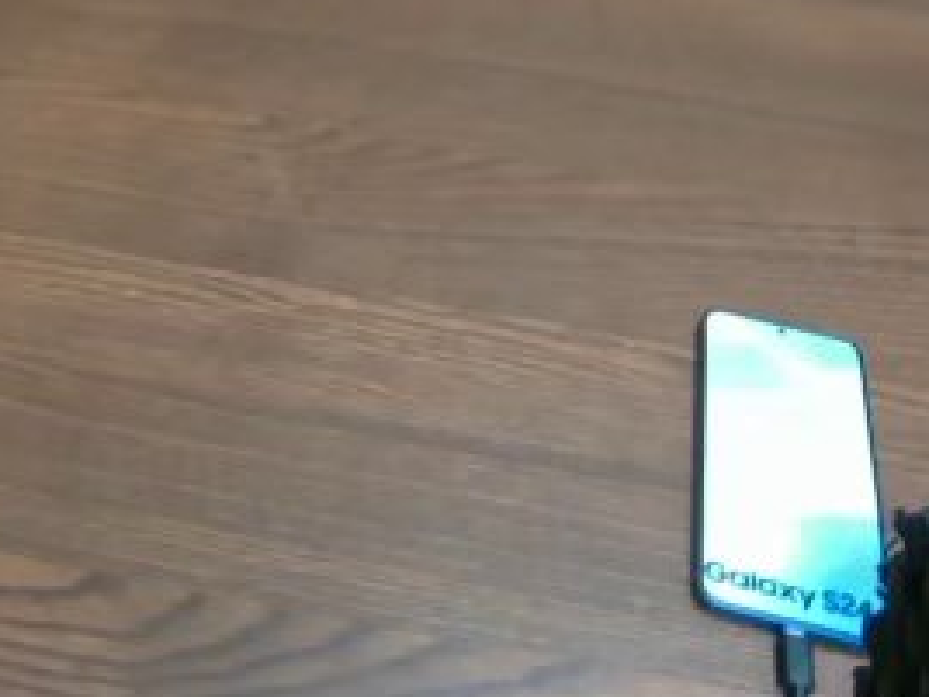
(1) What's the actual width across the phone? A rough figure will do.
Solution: Somewhere near 8 centimetres.
